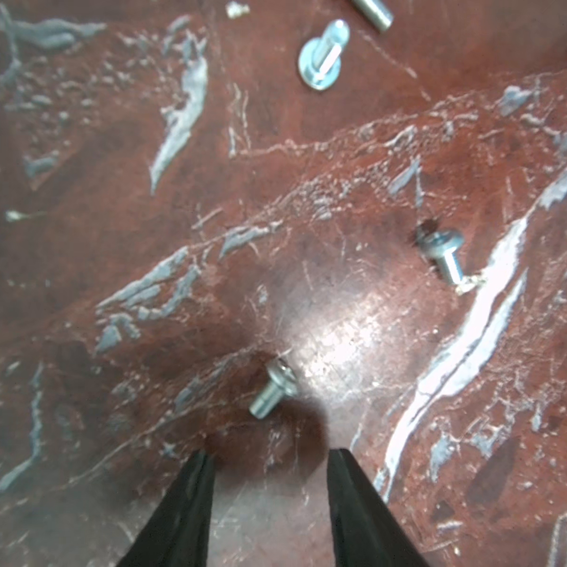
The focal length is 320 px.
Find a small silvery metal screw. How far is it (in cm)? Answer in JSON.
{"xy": [319, 57], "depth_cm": 8.4}
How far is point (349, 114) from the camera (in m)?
0.090
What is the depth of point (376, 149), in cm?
9.3
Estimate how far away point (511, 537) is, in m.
0.123
